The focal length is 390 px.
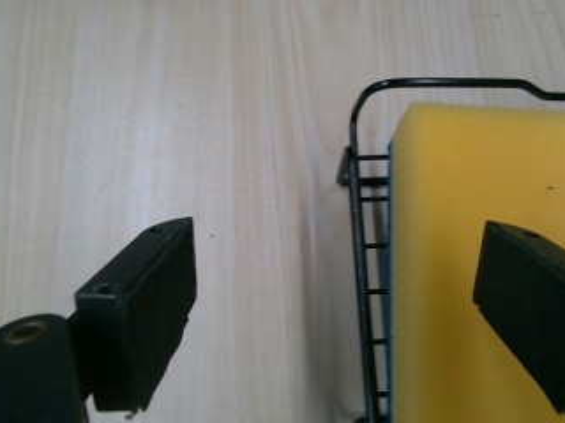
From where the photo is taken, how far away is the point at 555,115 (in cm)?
12.2

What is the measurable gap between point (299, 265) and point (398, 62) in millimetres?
120

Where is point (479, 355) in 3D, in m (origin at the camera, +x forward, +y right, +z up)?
(0.103, 0.054, -0.040)

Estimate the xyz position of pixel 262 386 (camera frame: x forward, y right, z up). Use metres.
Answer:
(0.165, -0.009, -0.076)

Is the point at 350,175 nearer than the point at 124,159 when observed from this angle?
Yes

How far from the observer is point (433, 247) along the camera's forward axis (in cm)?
11.3

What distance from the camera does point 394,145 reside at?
0.446 feet

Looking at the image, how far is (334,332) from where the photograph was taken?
0.557ft

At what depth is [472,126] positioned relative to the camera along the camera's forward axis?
0.398 feet

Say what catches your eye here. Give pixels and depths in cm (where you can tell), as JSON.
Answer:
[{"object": "sponge", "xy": [445, 222], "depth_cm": 11.5}, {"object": "rack", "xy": [357, 219]}]

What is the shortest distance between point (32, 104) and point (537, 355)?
0.759 ft

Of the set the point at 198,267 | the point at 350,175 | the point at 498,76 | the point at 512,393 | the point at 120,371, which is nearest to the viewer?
the point at 120,371

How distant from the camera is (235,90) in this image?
199 millimetres

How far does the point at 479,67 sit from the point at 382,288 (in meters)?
0.13

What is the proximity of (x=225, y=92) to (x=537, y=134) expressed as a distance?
0.14 metres

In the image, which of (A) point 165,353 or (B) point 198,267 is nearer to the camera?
(A) point 165,353

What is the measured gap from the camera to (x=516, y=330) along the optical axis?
7.5 centimetres

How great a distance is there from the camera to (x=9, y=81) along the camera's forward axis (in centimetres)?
20.2
